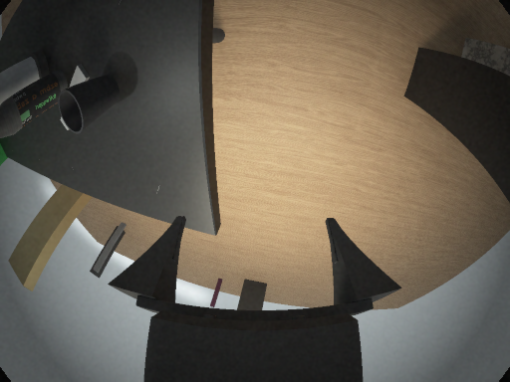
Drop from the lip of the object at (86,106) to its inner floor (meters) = 0.058
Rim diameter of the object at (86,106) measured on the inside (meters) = 0.048
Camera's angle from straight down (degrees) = 45
